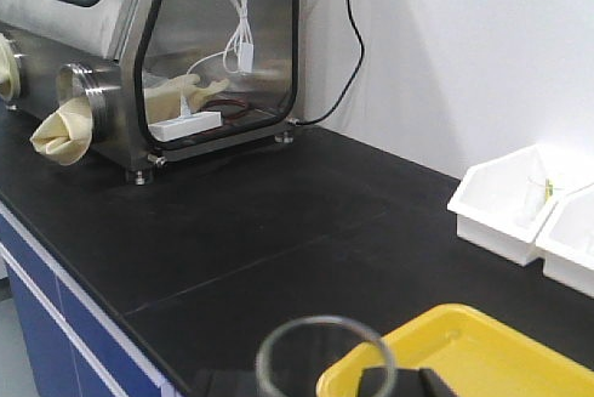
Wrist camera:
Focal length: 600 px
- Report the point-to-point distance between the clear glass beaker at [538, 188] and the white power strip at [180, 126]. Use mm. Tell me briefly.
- ~692 mm
